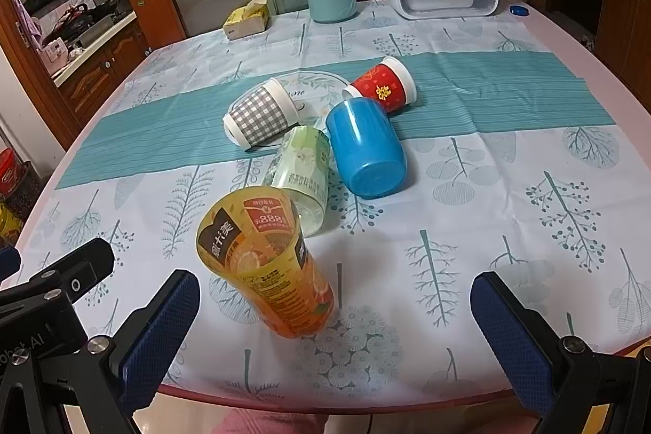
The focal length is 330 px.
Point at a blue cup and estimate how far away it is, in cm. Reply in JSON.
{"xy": [367, 150], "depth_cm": 34.1}
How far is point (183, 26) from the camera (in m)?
0.942
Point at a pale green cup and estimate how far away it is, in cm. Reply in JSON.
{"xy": [302, 175], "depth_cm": 32.2}
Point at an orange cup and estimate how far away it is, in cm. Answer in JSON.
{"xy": [264, 263], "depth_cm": 18.1}
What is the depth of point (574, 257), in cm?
27.1
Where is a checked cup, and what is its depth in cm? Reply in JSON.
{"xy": [260, 116], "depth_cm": 43.3}
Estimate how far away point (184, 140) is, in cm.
52.4
